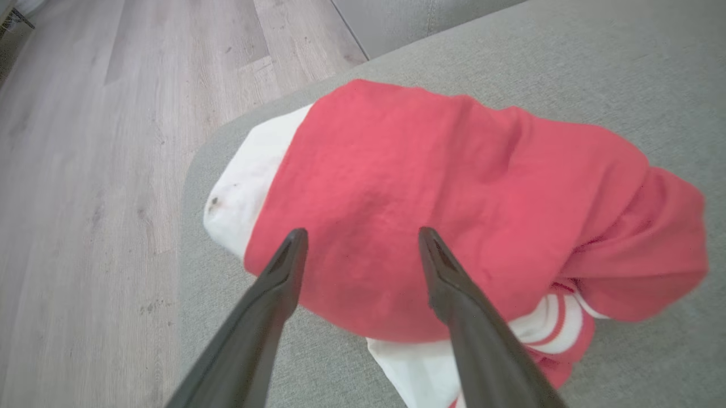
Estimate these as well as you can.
Query: In this picture, how far from the camera is the wooden floor @ (85, 169)?
Result: 933 mm
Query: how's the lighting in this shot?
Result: it's bright and fairly even, with only soft shadows.
Query: What's the z-distance of point (116, 264) from the camera?
Result: 734 mm
Query: What's the distance between point (134, 196) and the wooden floor @ (85, 169)?
Result: 315 mm
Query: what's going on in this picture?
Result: a crumpled red and white piece of fabric lies on a grey upholstered surface above a light wood-look floor, with two dark gripper fingers reaching in from the bottom.
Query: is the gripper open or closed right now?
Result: it's open, with a clear gap between the two fingers.
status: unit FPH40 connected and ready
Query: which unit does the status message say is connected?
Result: unit FPH40
